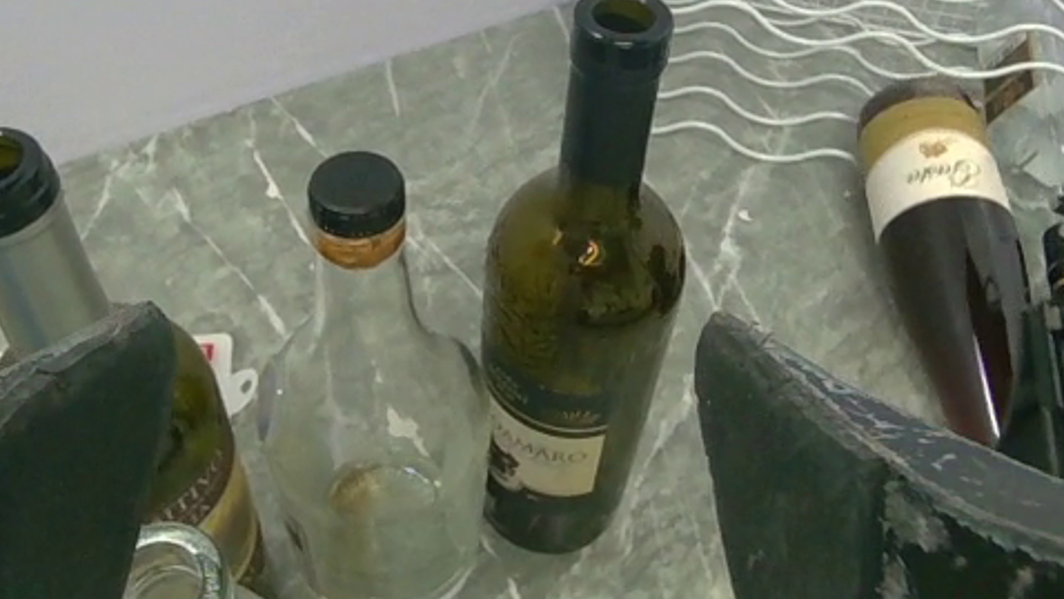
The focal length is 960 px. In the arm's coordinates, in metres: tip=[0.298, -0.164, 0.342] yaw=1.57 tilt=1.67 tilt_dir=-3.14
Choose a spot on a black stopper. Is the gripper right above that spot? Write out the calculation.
Black stopper: at (359, 197)
Where the gripper would land: below the picture
Offset right in the picture: about -0.024 m
Offset up in the picture: about 0.106 m
Picture right, in the arm's axes = (cos(yaw), sin(yaw)) = (cos(1.57), sin(1.57)) = (0.001, 1.000)
Picture up, in the arm's axes = (-sin(yaw), cos(yaw)) = (-1.000, 0.001)
Move = offset right * picture right + offset up * picture up = -0.024 * (0.001, 1.000) + 0.106 * (-1.000, 0.001) = (-0.106, -0.024) m
Target = tip + move = (0.298, -0.164) + (-0.106, -0.024) = (0.192, -0.188) m
Length of the move = sqrt((-0.106)^2 + (-0.024)^2) = 0.109 m
Lined up (within 0.02 m)? 0.109 >= 0.02, so no
